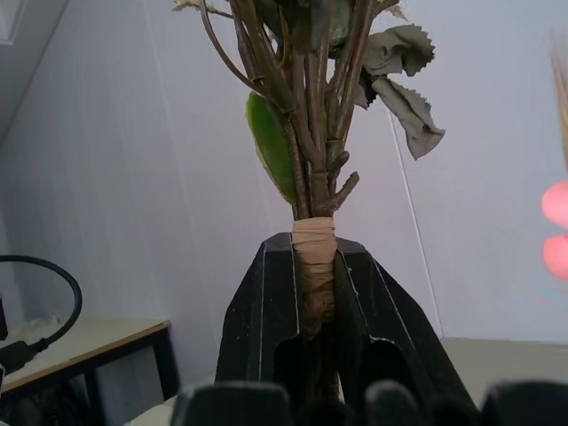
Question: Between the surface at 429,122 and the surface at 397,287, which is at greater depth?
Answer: the surface at 429,122

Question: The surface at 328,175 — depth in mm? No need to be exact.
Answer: roughly 91 millimetres

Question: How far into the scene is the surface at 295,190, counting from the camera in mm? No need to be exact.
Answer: roughly 91 millimetres

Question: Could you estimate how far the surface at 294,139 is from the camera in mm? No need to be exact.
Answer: roughly 90 millimetres

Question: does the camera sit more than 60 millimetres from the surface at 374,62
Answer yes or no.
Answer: yes

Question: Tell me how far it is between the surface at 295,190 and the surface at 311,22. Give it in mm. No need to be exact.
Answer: roughly 43 millimetres

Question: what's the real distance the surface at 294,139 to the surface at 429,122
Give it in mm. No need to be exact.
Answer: roughly 46 millimetres

